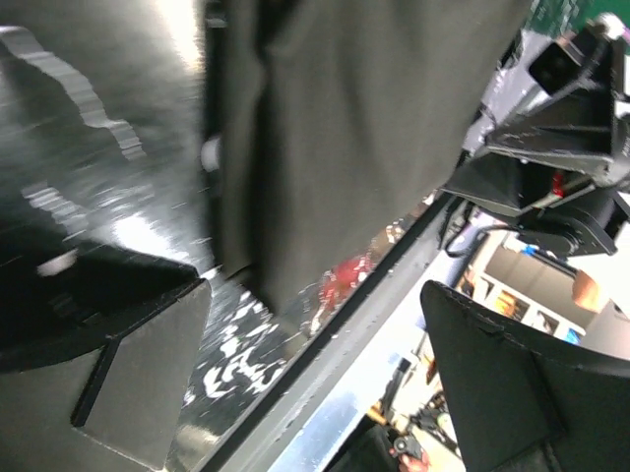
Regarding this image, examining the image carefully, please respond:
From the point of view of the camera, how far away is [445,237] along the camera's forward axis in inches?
18.48

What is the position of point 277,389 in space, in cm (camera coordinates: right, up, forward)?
(-3.1, -12.0, 30.4)

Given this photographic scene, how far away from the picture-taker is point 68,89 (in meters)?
0.081

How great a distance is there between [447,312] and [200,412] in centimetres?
15.3

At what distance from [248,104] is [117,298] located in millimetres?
73

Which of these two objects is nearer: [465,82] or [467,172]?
[465,82]

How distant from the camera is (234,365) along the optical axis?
21.1 centimetres

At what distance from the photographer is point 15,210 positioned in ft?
0.277

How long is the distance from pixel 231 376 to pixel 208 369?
29mm

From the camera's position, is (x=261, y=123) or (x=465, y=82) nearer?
(x=261, y=123)

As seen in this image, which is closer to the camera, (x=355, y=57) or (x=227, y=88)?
(x=227, y=88)

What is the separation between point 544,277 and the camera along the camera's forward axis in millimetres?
3875

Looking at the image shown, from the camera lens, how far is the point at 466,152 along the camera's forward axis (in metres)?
0.363

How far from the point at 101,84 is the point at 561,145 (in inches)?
11.02

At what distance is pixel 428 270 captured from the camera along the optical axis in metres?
0.518

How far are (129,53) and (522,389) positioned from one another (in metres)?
0.113

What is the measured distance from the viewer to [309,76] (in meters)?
0.123

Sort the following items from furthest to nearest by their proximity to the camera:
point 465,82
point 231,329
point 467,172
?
point 467,172
point 465,82
point 231,329

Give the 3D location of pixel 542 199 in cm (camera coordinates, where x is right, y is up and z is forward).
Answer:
(19.0, 3.4, 31.9)

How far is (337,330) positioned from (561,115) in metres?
0.239

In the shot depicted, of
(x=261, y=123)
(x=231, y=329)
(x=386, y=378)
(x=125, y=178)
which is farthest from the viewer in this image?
(x=386, y=378)

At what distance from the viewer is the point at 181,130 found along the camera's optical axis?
10.8cm

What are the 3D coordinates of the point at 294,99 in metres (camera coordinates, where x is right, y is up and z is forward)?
(-0.007, 0.045, 0.123)
